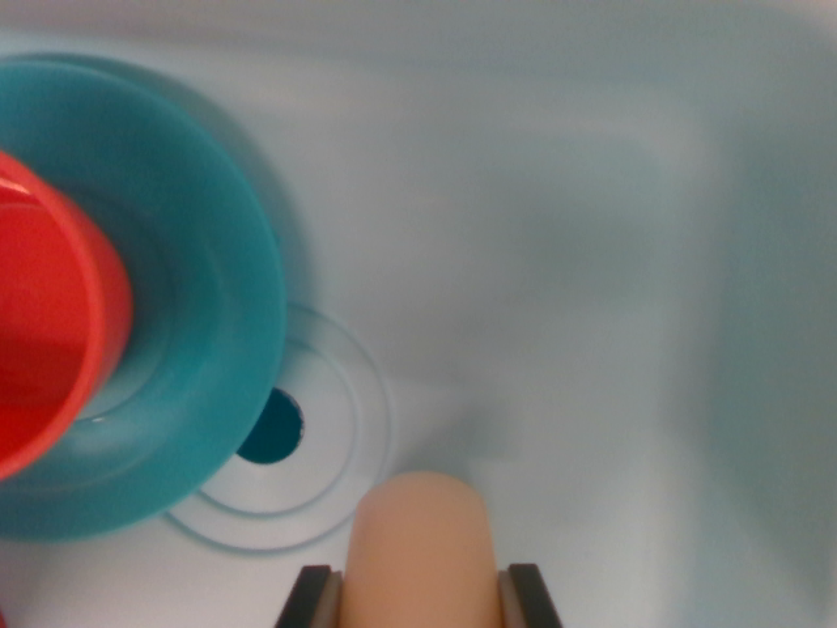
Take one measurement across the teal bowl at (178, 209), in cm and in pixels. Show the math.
Real span: about 9.0 cm
Edges: (143, 88), (143, 518)
Span in pixels = 518 - 88 = 430 px
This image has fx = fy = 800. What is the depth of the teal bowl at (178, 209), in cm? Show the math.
Depth = focal length * real span / span in pixels = 800 * 9.0 / 430 = 16.7 cm
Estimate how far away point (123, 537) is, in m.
0.182
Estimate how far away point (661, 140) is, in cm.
17.7
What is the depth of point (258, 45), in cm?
16.3
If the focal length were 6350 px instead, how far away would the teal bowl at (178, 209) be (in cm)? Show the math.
Depth = focal length * real span / span in pixels = 6350 * 9.0 / 430 = 132.9 cm
